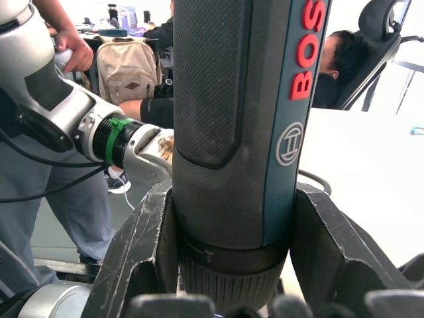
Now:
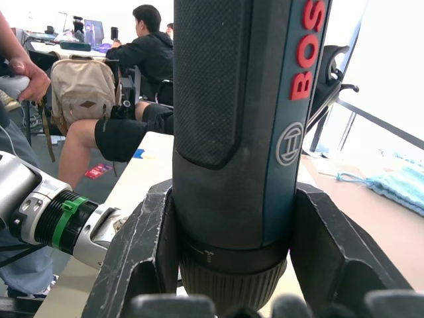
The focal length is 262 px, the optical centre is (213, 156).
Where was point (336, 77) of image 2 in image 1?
[392, 31]
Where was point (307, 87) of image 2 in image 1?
on the gripper
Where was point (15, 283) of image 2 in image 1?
[87, 250]
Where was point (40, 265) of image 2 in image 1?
[105, 235]
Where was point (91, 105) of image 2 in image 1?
[136, 86]
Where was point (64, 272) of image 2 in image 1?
hidden
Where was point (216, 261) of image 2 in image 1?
on the gripper
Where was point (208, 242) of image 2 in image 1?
on the gripper
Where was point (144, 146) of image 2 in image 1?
hidden
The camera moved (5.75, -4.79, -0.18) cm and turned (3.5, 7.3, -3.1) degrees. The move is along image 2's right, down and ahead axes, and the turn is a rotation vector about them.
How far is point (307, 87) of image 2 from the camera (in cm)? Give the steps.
Match in image 1: it moves with the camera, so can't triangulate
Depth by eye ≈ 6.1 cm
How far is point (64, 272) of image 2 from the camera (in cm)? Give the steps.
Match in image 1: hidden, so can't triangulate
Depth by eye ≈ 27.7 cm
